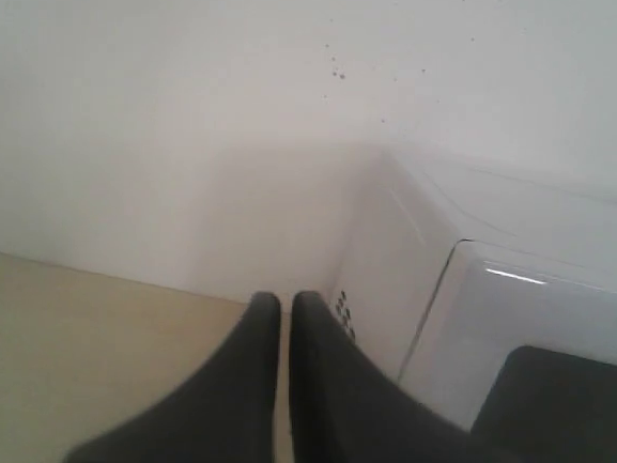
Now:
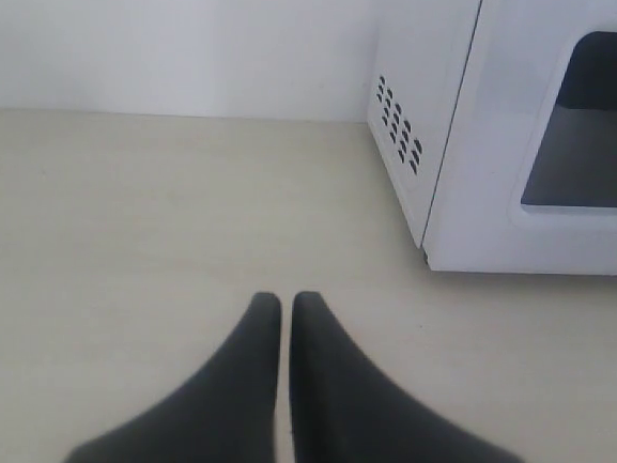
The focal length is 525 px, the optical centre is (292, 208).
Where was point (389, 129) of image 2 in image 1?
hidden
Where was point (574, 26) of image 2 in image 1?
[513, 340]
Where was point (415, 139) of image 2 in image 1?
hidden
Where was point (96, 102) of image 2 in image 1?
[72, 265]
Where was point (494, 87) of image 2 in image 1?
[441, 374]
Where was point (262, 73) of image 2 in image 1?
[237, 265]
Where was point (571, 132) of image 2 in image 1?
[507, 424]
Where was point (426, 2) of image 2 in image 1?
[391, 256]
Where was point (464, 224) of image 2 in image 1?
out of view
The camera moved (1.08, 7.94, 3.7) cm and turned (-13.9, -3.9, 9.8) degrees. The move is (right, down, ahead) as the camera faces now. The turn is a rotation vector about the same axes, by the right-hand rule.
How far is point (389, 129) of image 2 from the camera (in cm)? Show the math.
In image 1: hidden, so can't triangulate
Estimated depth ≈ 53.5 cm
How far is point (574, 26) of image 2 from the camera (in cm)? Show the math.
In image 1: (513, 340)
Lens distortion: small
With the camera's turn undone = (513, 340) rotated by (13.9, 3.9, -9.8) degrees = (560, 170)
Parallax in y = 170 - 26 = 144 px
Pixels from centre = 170 - 208 = -38 px
Depth = (focal length · move down - pixels from centre · move ahead) / parallax = (525 · 7.94 - (-38) · 3.7) / 144 = (4168.5 - (-140.6)) / 144 = 4309.1 / 144 = 29.9 cm
